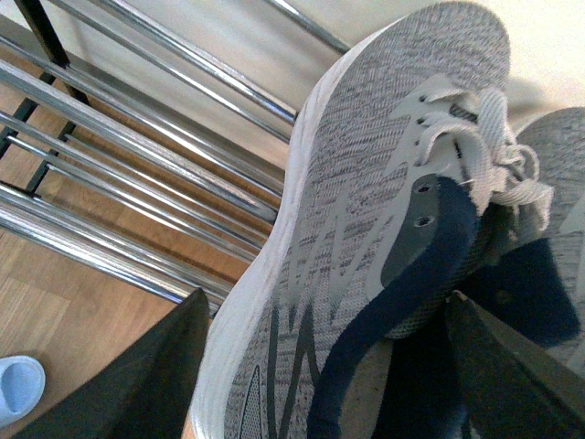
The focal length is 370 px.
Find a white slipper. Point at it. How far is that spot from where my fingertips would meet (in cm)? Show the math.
Where the fingertips would meet: pixel (324, 300), depth: about 10.2 cm
White slipper: pixel (21, 370), depth: about 56.3 cm
Forward = object depth - fingertip depth = 56.3 - 10.2 = 46.1 cm
Right of the fingertips: about -43.0 cm
Down from the fingertips: about 20.7 cm
Total distance = sqrt(forward^2 + right^2 + down^2) = sqrt(46.1^2 + (-43.0)^2 + 20.7^2) = 66.4 cm
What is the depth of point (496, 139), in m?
0.12
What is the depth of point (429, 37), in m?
0.17
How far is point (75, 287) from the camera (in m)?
0.61
